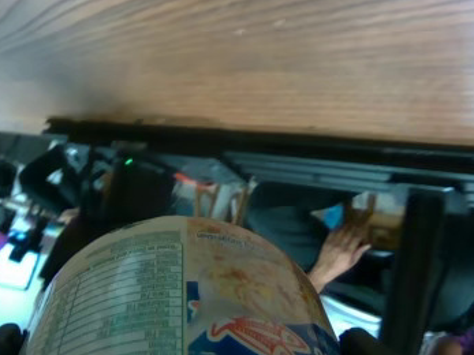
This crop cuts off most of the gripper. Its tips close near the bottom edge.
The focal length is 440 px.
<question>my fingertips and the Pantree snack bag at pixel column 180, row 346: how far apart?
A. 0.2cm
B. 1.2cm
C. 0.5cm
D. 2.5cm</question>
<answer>D</answer>
